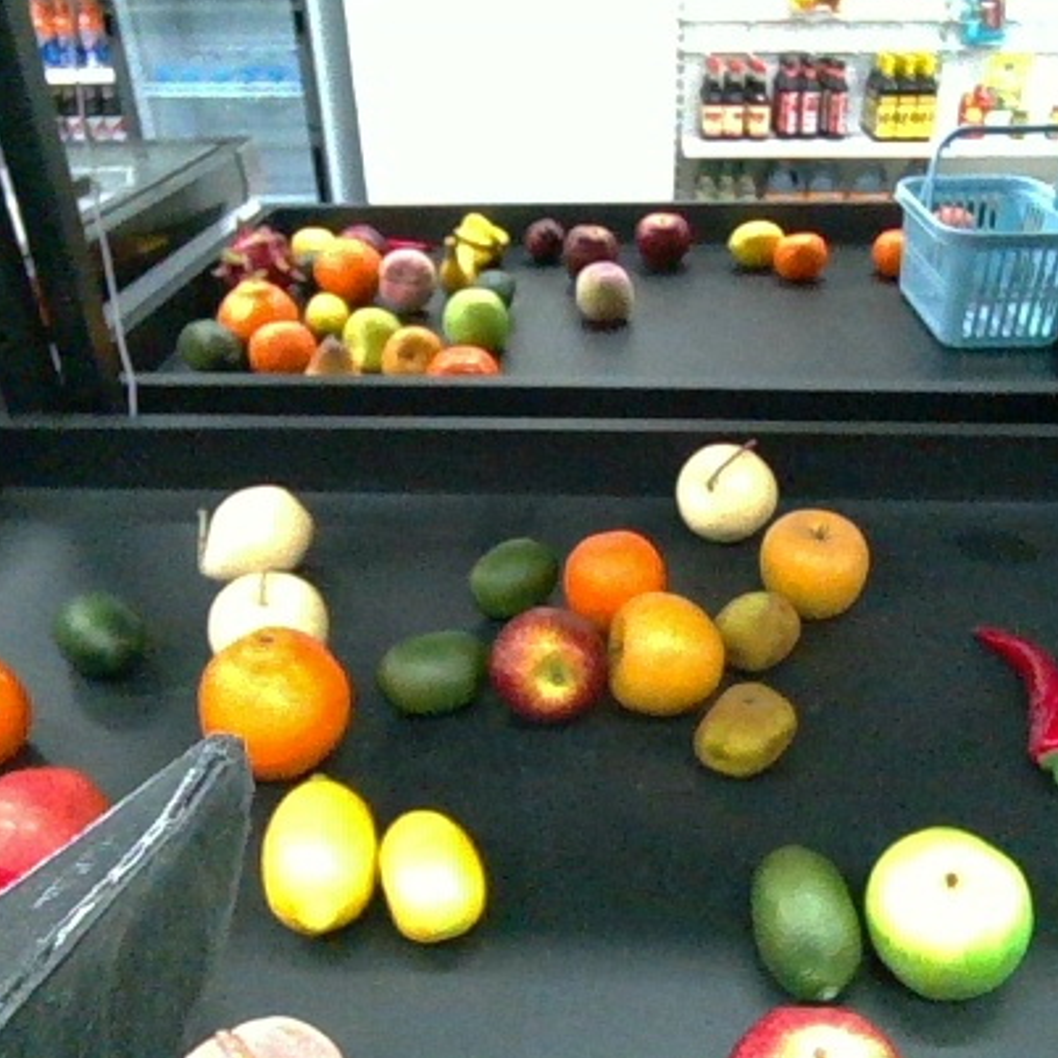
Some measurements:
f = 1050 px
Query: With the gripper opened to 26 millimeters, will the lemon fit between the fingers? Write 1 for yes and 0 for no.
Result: 0
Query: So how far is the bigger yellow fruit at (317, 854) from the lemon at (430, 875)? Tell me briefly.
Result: About 64 millimeters.
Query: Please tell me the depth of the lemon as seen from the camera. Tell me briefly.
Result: It's 584 millimeters away.
